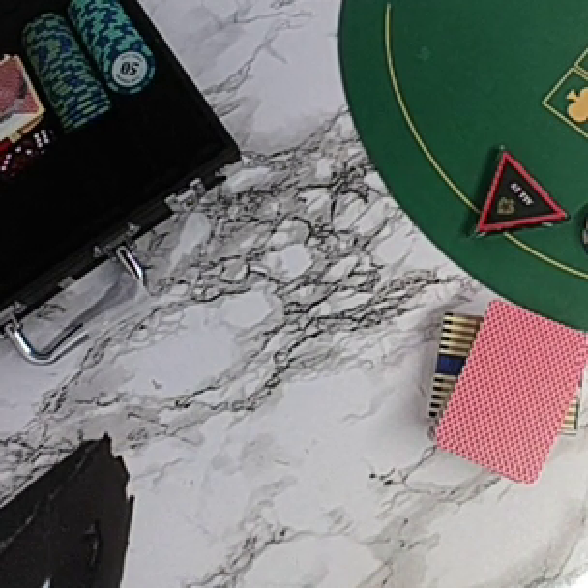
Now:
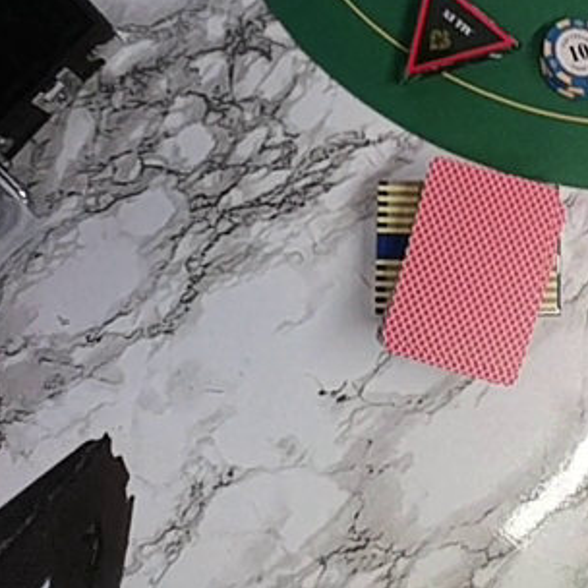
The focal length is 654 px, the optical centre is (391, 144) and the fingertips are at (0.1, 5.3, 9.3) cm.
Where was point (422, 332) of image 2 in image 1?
[466, 433]
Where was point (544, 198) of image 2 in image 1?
[574, 340]
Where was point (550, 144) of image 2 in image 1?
[583, 299]
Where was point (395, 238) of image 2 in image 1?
[453, 359]
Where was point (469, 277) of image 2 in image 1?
[508, 395]
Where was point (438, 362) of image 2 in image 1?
[475, 458]
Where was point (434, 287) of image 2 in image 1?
[480, 399]
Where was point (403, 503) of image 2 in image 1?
[425, 576]
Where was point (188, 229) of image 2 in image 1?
[280, 328]
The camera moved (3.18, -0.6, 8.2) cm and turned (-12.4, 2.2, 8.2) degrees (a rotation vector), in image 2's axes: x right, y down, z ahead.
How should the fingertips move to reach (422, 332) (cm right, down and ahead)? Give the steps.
In image 1: (466, 433)
Lens distortion: too large to triangulate
Depth: about 28.3 cm
Right of the camera: about 1.4 cm
Down from the camera: about 8.4 cm
From the fingertips = (right, down, depth) - fingertips = (1.4, 8.4, 28.3) - (0.1, 5.3, 9.3) = (1.3, 3.1, 19.0) cm
Would closing now pinch that exact spot? no
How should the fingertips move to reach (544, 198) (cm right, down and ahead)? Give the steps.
In image 1: (574, 340)
Lens distortion: too large to triangulate
Depth: about 29.8 cm
Right of the camera = (x - centre x) * depth / focal length = (544 - 391) * 29.8 / 654 = 7.0 cm
Down from the camera = (y - centre y) * depth / focal length = (198 - 144) * 29.8 / 654 = 2.5 cm
From the fingertips = (right, down, depth) - fingertips = (7.0, 2.5, 29.8) - (0.1, 5.3, 9.3) = (6.9, -2.8, 20.5) cm
Would closing now pinch that exact spot? no
